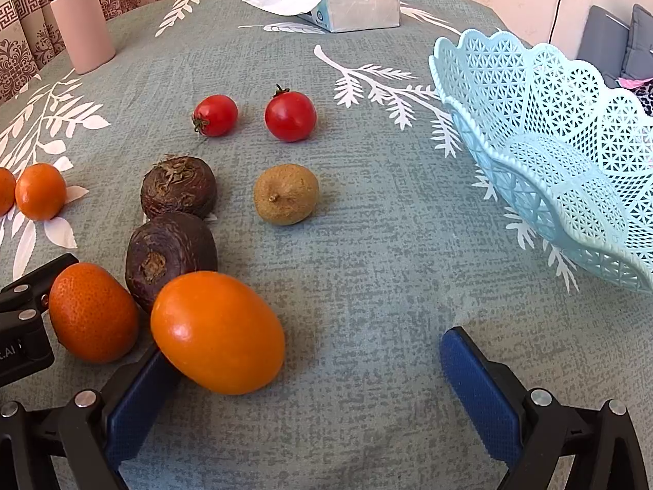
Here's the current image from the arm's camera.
A robot reported the brown fruit at pixel (285, 193) as the less distant object compared with the orange at pixel (211, 325). Was that report accurate? Return JSON.
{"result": "no"}

Discarding the one that sits higher in the picture, which of the brown fruit at pixel (285, 193) or the orange at pixel (211, 325) is kept? Return JSON.
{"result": "the orange"}

A puck slides from the light blue lattice basket at pixel (573, 153) horizontally toward the left border of the image. Will it go over the image's central vertical line? Return JSON.
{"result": "yes"}

